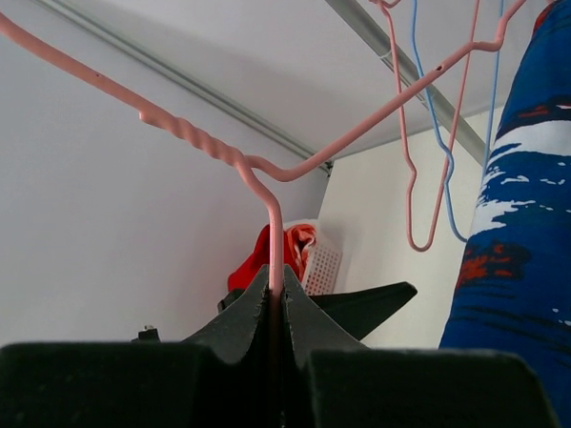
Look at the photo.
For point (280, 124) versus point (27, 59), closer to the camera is point (27, 59).
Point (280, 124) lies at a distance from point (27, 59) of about 577 mm.
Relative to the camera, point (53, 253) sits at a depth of 754 mm.
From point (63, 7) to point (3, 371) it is 993 mm.
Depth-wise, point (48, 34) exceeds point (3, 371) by 752 mm.
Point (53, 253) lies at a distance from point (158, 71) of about 475 mm.
